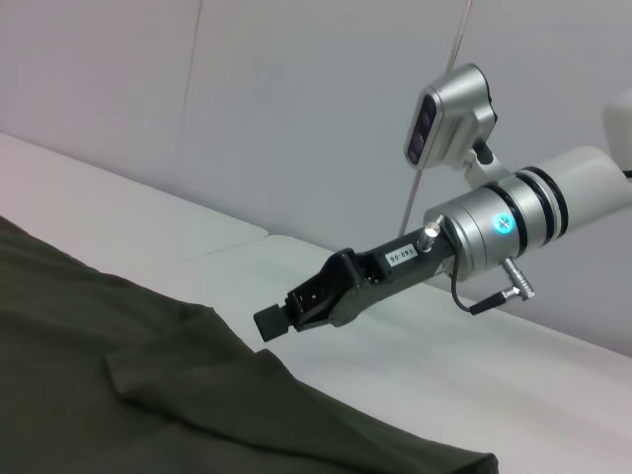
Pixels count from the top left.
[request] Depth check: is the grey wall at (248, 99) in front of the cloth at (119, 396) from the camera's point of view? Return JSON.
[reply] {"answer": false}
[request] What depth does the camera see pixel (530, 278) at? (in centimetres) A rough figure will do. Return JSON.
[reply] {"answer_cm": 78}
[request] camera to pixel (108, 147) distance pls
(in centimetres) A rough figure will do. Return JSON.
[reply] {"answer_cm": 102}
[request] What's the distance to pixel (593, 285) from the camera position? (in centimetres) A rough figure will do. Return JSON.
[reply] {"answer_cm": 76}
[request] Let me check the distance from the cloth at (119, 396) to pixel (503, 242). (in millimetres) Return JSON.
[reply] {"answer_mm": 293}
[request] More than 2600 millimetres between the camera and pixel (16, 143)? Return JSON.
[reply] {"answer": false}
